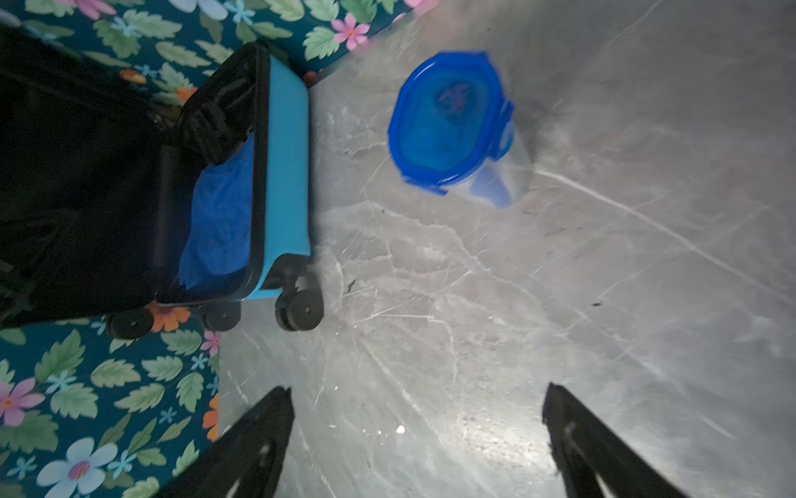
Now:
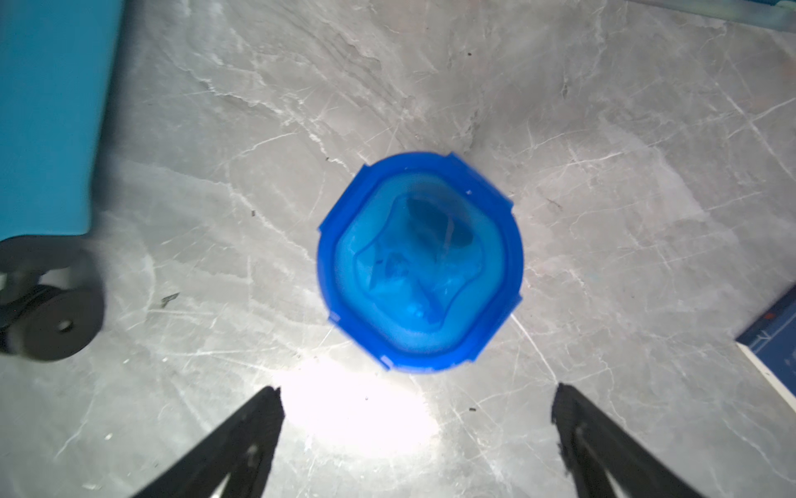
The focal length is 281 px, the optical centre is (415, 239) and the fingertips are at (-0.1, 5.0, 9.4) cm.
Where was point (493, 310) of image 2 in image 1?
[490, 119]
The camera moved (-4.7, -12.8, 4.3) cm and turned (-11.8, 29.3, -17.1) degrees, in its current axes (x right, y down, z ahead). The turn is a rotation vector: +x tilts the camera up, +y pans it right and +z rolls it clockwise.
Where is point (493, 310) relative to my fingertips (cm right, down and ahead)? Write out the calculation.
In image 1: (490, 119)
Lens distortion: small
Without the rotation = (490, 119) rotated by (11.8, -29.3, 17.1) degrees = (389, 58)
Shift in y = 58 − 310 = -252 px
Pixels from centre = 58 − 239 = -181 px
Depth = (focal length × move down − pixels from centre × move ahead) ÷ shift = (281 × (-12.8) − (-181) × 4.3) ÷ (-252) = (-3596.8 − (-778.3)) ÷ (-252) = -2818.5 ÷ (-252) = 11.2 cm
Right of the camera ≈ 3.1 cm
Down from the camera ≈ 2.6 cm
From the fingertips = (right, down, depth) − fingertips = (3.1, 2.6, 11.2) − (-0.1, 5.0, 9.4) = (3.2, -2.4, 1.8) cm
Would the fingertips close on that exact spot? no
